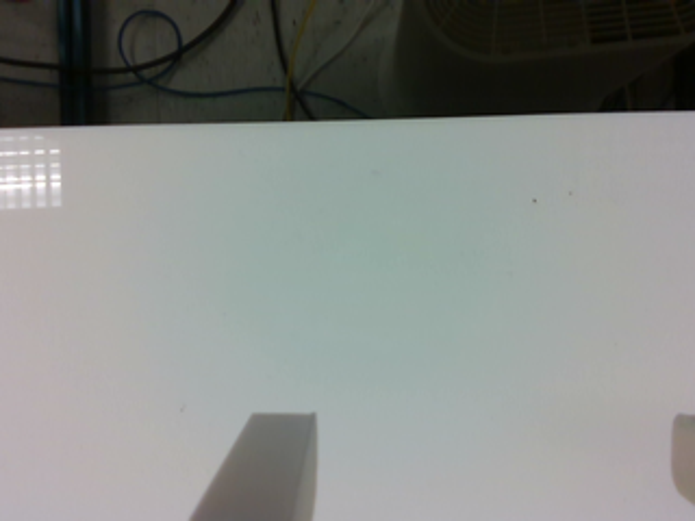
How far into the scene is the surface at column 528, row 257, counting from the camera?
11.7 inches
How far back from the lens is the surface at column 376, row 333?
11.8 inches
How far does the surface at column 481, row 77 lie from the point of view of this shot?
33.6 inches
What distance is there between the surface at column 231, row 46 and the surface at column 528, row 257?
40.9 inches
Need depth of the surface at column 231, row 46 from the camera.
47.9 inches
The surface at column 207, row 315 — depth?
11.8 inches
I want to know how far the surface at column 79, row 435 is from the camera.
11.8 inches
